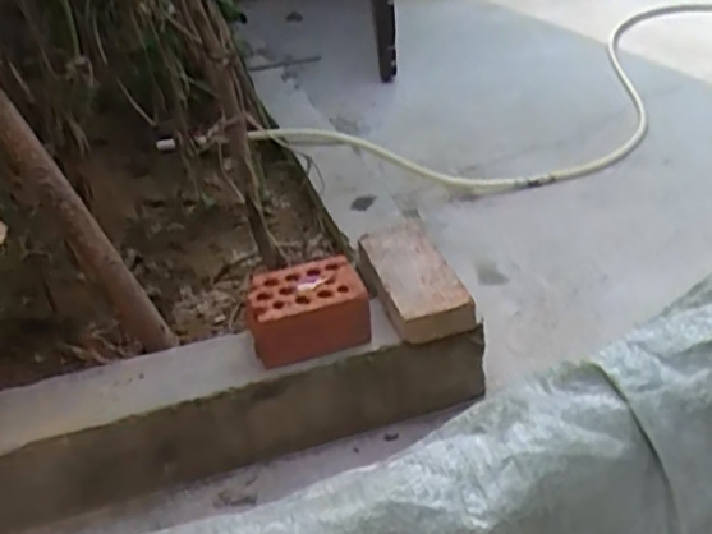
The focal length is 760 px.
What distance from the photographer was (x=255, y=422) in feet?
3.348

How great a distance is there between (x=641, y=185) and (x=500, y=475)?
1.378 meters

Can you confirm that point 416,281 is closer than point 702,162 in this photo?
Yes

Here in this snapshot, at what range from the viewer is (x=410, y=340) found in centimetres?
102.0

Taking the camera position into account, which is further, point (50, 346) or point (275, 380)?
point (50, 346)

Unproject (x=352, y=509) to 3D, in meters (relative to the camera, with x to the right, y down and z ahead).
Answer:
(-0.002, 0.115, 0.361)

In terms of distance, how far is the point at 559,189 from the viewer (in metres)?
1.609

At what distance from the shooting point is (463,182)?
1612 mm

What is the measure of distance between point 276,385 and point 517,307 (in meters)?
0.509

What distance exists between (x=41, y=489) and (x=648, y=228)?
1.201m

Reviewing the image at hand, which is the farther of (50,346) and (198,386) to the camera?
(50,346)

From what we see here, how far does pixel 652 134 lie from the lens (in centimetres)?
179.3

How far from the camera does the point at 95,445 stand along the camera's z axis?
0.935 m

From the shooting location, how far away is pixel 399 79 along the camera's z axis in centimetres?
215.4

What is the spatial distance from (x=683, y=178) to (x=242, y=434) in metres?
1.157

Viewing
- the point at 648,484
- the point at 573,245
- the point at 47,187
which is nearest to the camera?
the point at 648,484

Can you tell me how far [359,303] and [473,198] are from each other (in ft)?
2.210

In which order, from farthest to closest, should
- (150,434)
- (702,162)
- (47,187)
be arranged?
(702,162) > (150,434) > (47,187)

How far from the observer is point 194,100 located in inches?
55.79

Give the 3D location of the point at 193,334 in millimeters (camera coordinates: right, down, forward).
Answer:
(-244, 101, 1136)

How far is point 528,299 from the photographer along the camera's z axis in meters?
1.329

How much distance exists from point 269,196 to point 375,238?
1.059ft

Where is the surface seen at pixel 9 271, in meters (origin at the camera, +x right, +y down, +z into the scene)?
(-0.501, 0.006, 1.094)
